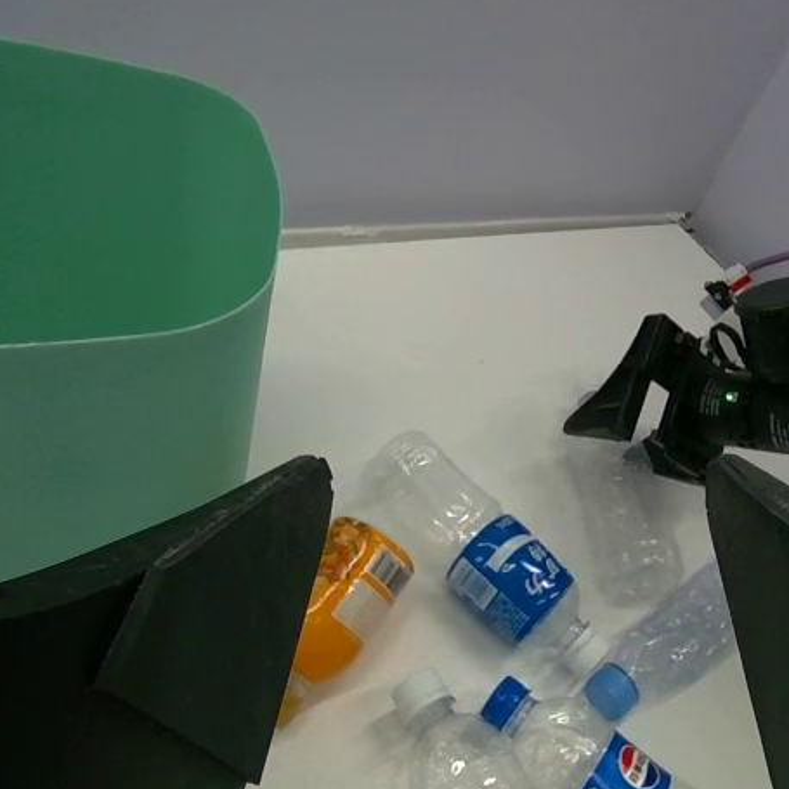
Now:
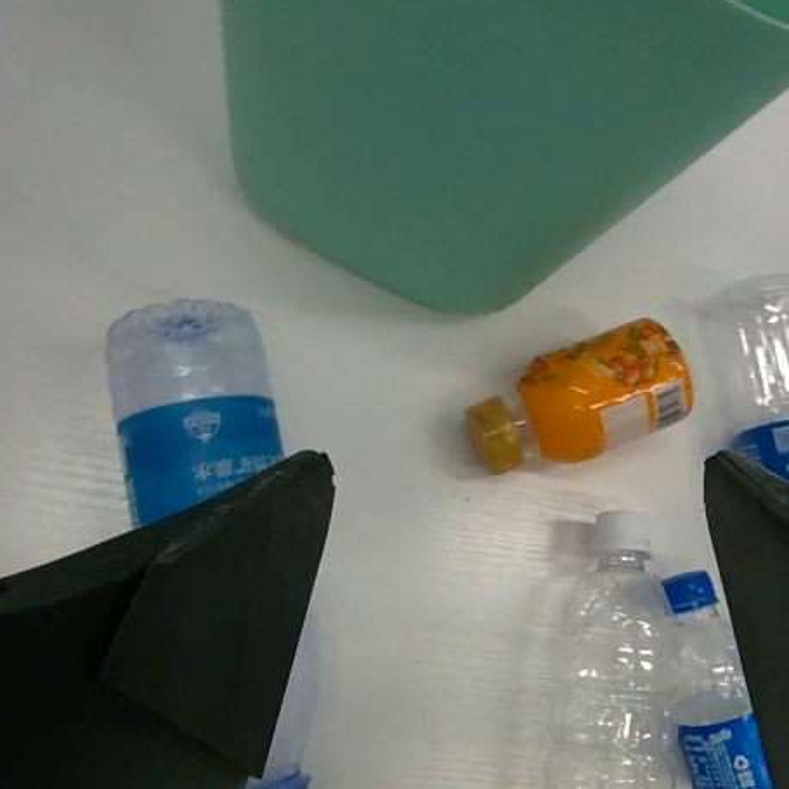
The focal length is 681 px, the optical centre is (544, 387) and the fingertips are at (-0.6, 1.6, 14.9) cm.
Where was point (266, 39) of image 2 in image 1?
out of view
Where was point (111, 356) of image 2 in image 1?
out of view
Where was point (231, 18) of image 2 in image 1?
out of view
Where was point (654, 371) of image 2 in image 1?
[357, 554]
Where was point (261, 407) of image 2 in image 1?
out of view
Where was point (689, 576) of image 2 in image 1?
[498, 691]
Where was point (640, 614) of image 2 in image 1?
[475, 754]
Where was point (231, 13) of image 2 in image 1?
out of view
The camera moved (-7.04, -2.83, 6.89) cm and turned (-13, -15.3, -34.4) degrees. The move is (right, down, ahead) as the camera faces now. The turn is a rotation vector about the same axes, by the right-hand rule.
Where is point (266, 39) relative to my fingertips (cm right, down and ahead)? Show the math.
Same point in image 1: out of view, so can't triangulate
Estimated depth ≈ 23.4 cm
Right of the camera ≈ -9.7 cm
Down from the camera ≈ -12.1 cm
Offset = (right, down, depth) - fingertips = (-9.7, -12.1, 23.4) - (-0.6, 1.6, 14.9) = (-9.1, -13.7, 8.5) cm
If I closed now, would that point be between the fingertips? no
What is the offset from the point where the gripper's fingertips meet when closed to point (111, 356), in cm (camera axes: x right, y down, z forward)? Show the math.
Same point in image 1: out of view, so can't triangulate
Estimated depth ≈ 27.6 cm
Right of the camera ≈ -17.8 cm
Down from the camera ≈ -1.3 cm
Offset = (right, down, depth) - fingertips = (-17.8, -1.3, 27.6) - (-0.6, 1.6, 14.9) = (-17.2, -2.9, 12.7) cm
If I closed now, would that point be between the fingertips? no
